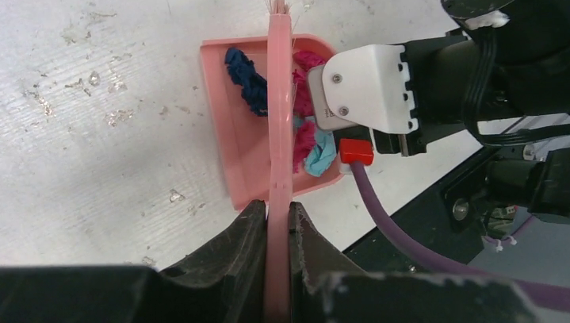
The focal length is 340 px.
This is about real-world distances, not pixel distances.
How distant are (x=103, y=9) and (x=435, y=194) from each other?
0.409 meters

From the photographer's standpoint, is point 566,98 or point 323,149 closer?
point 566,98

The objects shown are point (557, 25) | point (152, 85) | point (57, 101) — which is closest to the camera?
point (557, 25)

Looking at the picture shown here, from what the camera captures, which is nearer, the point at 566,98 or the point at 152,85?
the point at 566,98

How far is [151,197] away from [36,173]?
0.082 meters

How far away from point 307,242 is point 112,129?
0.232 meters

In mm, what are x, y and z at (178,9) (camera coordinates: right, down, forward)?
(-88, -126, 286)

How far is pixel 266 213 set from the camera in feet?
0.413

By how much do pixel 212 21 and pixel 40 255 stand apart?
23.1cm

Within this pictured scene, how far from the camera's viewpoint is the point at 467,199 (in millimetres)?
462

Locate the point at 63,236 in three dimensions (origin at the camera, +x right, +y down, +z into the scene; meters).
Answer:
(-0.171, 0.058, 0.263)

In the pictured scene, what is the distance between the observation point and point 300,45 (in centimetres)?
32.6

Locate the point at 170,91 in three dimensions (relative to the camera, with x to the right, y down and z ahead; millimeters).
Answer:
(-96, -58, 288)

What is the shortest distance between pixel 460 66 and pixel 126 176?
0.260m

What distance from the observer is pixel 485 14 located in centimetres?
14.3

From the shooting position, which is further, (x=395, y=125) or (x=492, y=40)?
(x=395, y=125)

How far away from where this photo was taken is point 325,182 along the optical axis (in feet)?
1.165

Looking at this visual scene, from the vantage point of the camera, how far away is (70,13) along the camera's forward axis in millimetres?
253

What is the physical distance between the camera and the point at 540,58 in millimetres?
160

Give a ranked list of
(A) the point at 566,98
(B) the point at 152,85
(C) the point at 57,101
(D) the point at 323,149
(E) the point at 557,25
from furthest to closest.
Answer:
(D) the point at 323,149 > (B) the point at 152,85 > (C) the point at 57,101 > (A) the point at 566,98 > (E) the point at 557,25

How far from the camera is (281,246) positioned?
0.105 meters

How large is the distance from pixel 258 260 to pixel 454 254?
0.457 meters

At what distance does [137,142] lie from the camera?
281 millimetres
